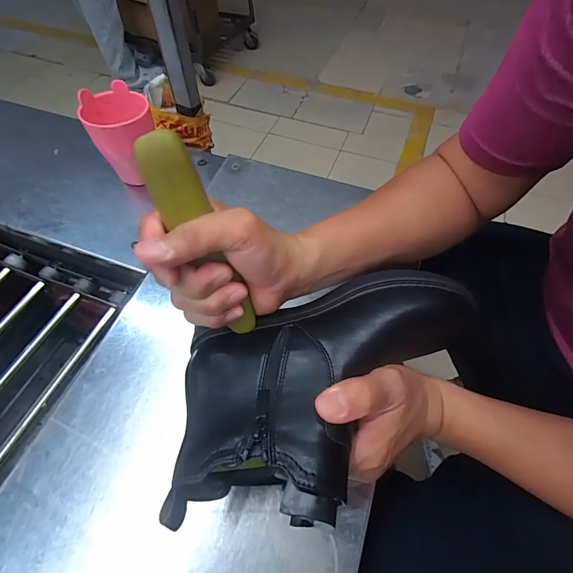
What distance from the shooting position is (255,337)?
280 millimetres

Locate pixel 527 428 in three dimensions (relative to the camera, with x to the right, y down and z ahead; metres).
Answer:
(0.180, 0.106, 0.254)

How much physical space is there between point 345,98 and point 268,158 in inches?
25.93

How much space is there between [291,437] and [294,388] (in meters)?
0.03

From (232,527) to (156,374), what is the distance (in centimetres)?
15.3

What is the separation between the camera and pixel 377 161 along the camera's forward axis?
169.3cm

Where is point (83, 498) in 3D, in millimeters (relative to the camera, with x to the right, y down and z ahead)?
(-172, 180, 288)

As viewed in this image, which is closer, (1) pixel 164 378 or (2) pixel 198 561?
(2) pixel 198 561

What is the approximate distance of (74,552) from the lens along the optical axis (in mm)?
268

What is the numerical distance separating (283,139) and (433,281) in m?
1.68

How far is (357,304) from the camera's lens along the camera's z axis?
0.930 ft

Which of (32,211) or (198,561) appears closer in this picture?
(198,561)

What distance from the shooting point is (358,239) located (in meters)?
0.30

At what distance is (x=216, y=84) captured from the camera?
203.0 cm

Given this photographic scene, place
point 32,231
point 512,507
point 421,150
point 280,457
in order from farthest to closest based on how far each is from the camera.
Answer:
point 421,150 → point 32,231 → point 512,507 → point 280,457

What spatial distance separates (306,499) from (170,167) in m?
0.21

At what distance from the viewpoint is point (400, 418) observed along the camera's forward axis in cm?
23.8

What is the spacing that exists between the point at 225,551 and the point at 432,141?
1958 millimetres

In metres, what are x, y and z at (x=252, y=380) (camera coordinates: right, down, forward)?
(-0.025, 0.070, 0.251)

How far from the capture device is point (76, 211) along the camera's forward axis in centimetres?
45.6

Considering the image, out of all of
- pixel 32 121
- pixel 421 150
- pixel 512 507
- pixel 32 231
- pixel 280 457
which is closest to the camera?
pixel 280 457

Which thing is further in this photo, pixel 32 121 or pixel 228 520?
pixel 32 121

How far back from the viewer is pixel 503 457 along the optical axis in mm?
259
